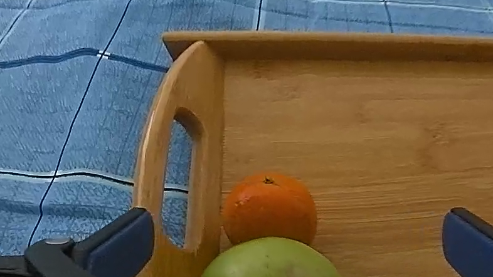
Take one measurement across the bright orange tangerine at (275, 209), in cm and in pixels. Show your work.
Physical size ≈ 4.0 cm
Endpoints: (222, 209), (315, 209)
Size in the image = 315 - 222 = 93 px
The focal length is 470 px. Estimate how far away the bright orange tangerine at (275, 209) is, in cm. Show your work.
Depth = focal length * physical size / size in the image = 470 * 4.0 / 93 = 20.2 cm
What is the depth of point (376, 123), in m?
0.284
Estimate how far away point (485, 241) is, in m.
0.109
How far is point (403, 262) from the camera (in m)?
0.213
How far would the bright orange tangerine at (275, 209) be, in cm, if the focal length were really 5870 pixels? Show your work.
Depth = focal length * physical size / size in the image = 5870 * 4.0 / 93 = 252.5 cm
